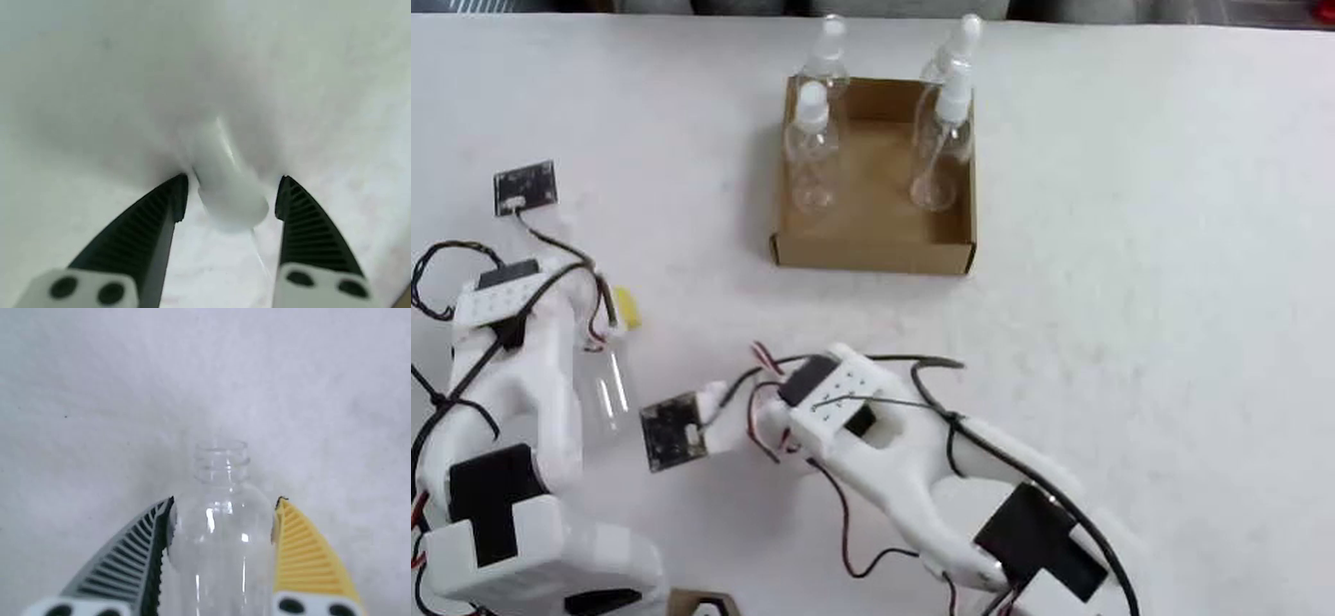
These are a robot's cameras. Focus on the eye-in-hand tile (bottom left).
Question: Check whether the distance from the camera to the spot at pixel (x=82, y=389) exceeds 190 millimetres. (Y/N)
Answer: N

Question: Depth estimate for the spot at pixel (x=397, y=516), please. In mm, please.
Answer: 136 millimetres

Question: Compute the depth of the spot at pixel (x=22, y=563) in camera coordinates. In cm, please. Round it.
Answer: 14 centimetres

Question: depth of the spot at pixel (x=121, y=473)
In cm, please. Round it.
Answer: 13 centimetres

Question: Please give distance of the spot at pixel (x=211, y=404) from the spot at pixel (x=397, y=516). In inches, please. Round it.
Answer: 4 inches

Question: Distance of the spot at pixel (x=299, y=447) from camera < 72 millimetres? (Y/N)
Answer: N

